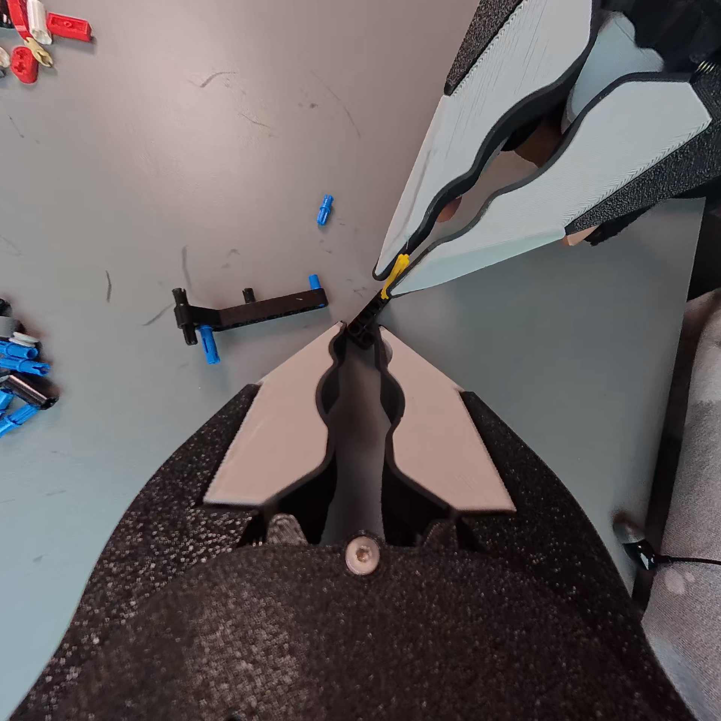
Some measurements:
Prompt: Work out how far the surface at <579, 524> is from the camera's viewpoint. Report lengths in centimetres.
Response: Its depth is about 6.0cm.

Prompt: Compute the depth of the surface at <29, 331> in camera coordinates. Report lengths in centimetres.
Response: It's 12.7cm away.

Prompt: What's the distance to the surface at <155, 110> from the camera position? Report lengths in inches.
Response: Approximately 6.0in.

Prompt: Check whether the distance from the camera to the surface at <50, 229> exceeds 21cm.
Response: no

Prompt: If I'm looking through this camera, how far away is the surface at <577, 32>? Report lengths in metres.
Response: 0.087m or so.

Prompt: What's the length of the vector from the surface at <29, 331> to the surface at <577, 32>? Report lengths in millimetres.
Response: Close to 221mm.

